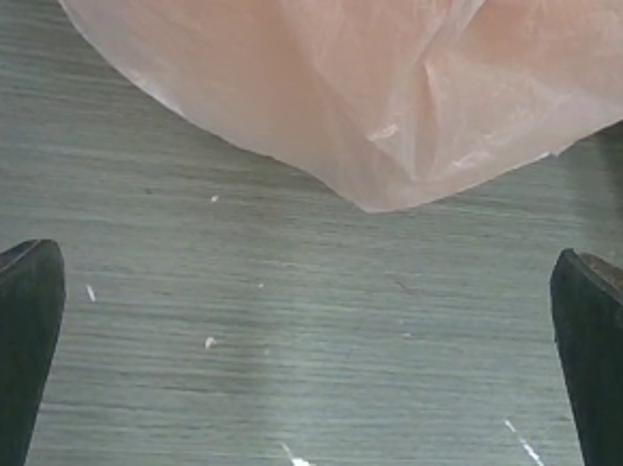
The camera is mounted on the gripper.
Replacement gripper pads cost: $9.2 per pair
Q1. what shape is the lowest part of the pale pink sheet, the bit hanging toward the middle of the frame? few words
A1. A blunt, pointed corner

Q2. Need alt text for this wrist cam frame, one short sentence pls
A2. A crumpled, translucent pinkish plastic sheet or bag lies on a grey streaked surface between two dark gripper fingers.

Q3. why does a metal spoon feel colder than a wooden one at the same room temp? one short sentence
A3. Metal conducts heat away from your hand faster than wood does.

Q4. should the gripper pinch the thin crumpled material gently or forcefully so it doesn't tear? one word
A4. Gently

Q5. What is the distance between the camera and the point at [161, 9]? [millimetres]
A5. 220 mm

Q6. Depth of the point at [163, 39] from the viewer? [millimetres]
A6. 242 mm

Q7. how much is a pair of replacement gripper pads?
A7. A pair of replacement gripper pads costs $9.2.

